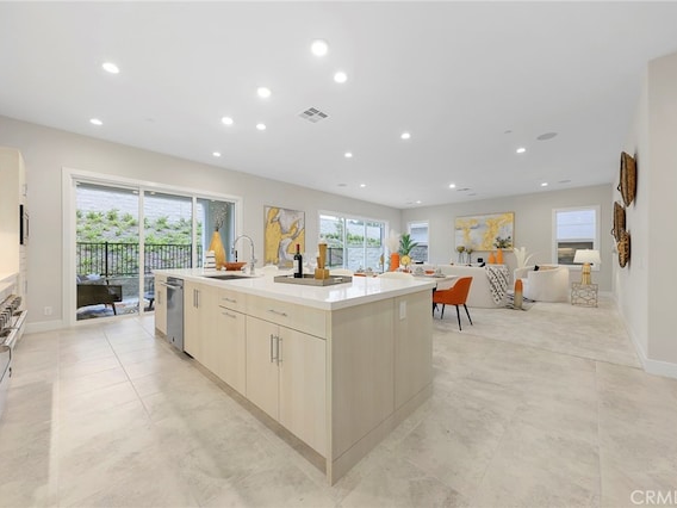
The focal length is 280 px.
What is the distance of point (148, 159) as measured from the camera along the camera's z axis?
4.88m

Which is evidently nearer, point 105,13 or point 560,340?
point 105,13

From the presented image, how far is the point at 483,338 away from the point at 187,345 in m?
3.45

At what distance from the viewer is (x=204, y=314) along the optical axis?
2492 millimetres

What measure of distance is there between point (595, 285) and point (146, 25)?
8040 mm

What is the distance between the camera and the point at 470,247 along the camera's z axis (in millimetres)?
9293

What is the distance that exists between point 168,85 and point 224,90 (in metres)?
0.56

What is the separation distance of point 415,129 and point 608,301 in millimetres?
6283

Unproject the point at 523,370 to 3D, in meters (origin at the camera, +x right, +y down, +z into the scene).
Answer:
(1.74, 1.09, 2.63)

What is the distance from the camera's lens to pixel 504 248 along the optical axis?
8572 mm

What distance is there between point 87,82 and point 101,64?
466mm

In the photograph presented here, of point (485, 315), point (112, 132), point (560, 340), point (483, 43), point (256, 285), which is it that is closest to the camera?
point (256, 285)

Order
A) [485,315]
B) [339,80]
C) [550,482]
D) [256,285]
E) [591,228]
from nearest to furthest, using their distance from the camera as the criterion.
[550,482] → [256,285] → [339,80] → [485,315] → [591,228]

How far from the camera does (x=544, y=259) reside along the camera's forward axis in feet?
26.3

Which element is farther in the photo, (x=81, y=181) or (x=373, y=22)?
(x=81, y=181)

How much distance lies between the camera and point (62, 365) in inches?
110

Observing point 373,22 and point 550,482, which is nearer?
point 550,482

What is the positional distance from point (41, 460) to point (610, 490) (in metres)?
2.86

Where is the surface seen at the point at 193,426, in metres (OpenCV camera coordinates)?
(-0.93, 1.11, 1.82)

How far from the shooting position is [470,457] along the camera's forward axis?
1518 mm

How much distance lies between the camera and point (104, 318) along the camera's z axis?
4507mm

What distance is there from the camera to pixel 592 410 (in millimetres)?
1937

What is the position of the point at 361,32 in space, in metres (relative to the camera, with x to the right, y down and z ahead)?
(0.19, -1.76, 2.24)
